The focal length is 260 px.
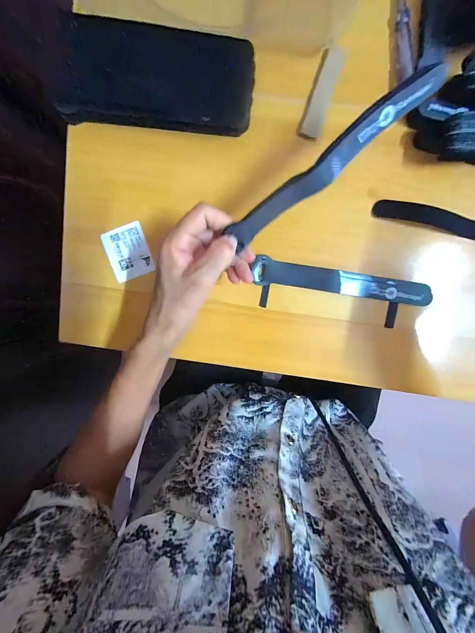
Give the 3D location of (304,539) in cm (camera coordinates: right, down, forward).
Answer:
(4.9, 16.4, 19.4)

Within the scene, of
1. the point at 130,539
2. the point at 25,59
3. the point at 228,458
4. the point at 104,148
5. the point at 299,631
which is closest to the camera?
the point at 299,631

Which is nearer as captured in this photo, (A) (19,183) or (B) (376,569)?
(B) (376,569)

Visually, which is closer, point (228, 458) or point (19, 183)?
point (228, 458)

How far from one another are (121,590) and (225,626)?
0.063 m

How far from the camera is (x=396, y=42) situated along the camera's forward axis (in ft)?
0.851

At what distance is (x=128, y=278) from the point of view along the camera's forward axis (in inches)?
12.36

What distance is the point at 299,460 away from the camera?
0.887 ft

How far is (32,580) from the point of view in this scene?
16.5 centimetres

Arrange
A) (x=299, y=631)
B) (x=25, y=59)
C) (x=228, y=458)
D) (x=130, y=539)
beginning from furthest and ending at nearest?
(x=25, y=59) → (x=228, y=458) → (x=130, y=539) → (x=299, y=631)

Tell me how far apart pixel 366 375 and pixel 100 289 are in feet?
1.077

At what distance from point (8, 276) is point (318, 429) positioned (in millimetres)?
494

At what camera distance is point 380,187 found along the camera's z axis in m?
0.285

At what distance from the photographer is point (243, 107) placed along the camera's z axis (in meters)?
0.276

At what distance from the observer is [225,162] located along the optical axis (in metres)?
0.297

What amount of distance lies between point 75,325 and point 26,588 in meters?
0.235

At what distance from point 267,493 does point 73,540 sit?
0.153m

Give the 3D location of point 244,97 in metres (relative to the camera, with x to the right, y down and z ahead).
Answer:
(0.007, -0.228, 0.271)

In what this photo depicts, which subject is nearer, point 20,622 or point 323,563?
point 20,622

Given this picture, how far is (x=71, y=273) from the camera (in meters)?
0.312

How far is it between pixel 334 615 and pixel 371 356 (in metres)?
0.221

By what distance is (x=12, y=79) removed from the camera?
34.3cm

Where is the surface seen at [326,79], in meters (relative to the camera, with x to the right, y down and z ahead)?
(0.092, -0.243, 0.268)
